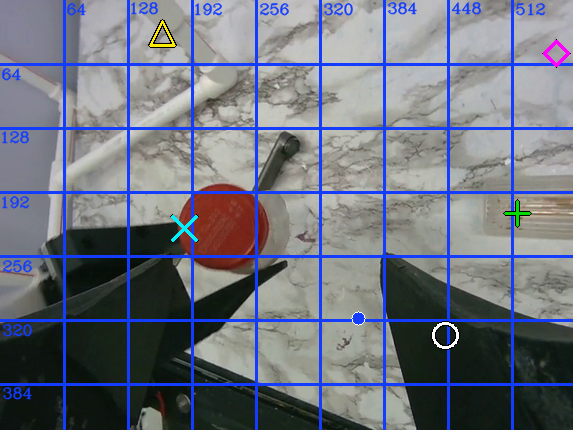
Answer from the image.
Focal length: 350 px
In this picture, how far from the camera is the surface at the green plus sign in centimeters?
28.6cm
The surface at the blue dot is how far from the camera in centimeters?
40.8cm
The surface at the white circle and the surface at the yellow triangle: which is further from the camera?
The surface at the yellow triangle
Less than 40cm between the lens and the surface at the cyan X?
Yes
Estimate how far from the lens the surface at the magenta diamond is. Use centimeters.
31.1cm
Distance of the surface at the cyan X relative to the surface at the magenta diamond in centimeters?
35.9cm
